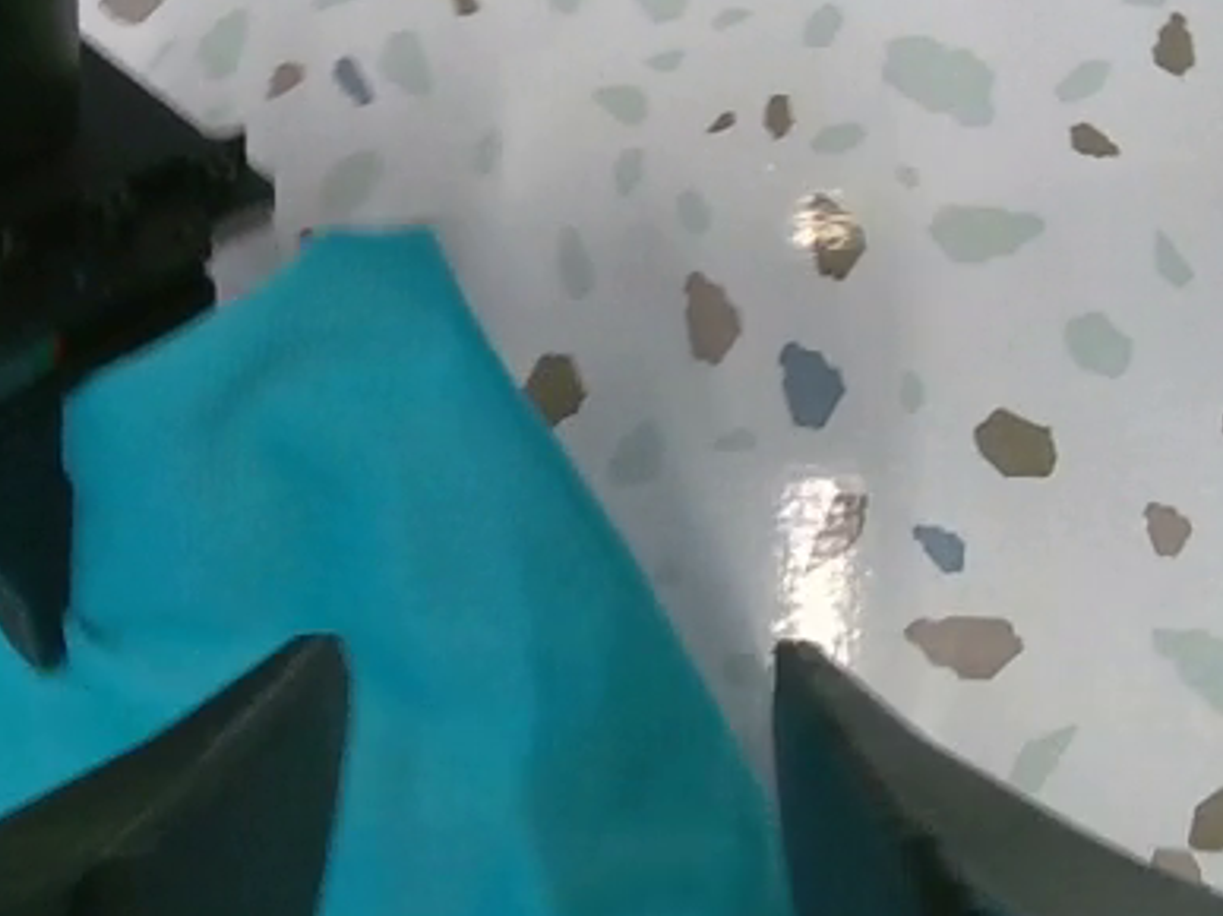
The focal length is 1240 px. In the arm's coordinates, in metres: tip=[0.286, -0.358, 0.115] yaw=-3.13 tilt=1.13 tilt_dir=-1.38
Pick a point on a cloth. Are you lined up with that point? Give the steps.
Cloth: at (510, 737)
Going straight down, the gripper lands at: (729, 704)
Error right in the picture ≈ -0.038 m
Error up in the picture ≈ -0.007 m
Picture right, in the arm's axes = (cos(yaw), sin(yaw)) = (cos(-3.13), sin(-3.13)) = (-1.000, -0.012)
Picture up, in the arm's axes = (-sin(yaw), cos(yaw)) = (0.012, -1.000)
Move = error right * picture right + error up * picture up = -0.038 * (-1.000, -0.012) + (-0.007) * (0.012, -1.000) = (0.038, 0.007) m
New position = tip + move = (0.286, -0.358) + (0.038, 0.007) = (0.324, -0.351) m
Length of the move = sqrt(0.038^2 + 0.007^2) = 0.039 m
Lined up (within 0.02 m)? 0.039 >= 0.02, so no
